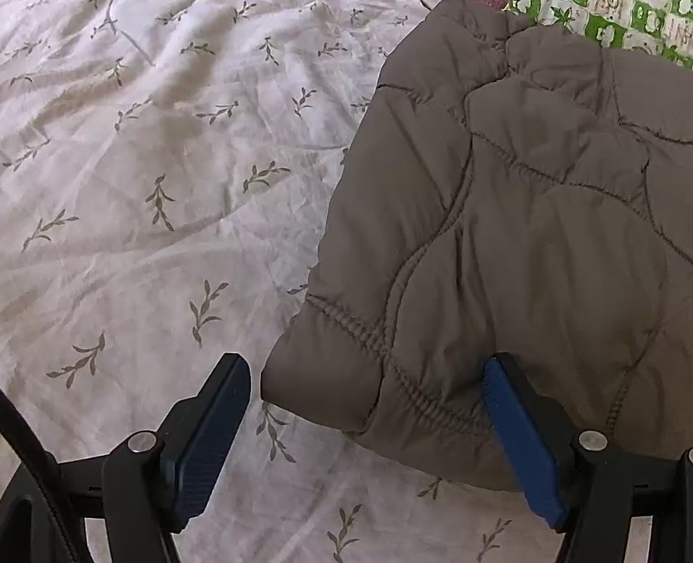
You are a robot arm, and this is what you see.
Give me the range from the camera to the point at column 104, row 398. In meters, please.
0.122
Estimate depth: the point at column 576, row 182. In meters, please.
0.140
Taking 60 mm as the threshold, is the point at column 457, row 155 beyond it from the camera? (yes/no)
Yes.
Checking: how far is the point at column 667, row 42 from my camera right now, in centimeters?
26.0
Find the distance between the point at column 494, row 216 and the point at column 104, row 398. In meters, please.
0.152
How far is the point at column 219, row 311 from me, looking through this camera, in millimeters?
154
